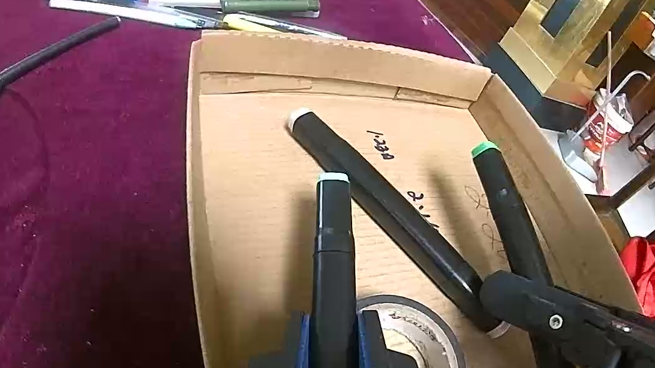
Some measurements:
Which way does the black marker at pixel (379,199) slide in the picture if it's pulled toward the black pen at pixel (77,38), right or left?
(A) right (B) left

B

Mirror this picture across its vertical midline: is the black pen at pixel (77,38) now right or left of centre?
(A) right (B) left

A

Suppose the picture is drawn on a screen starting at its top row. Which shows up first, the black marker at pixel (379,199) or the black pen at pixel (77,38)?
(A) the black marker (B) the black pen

B

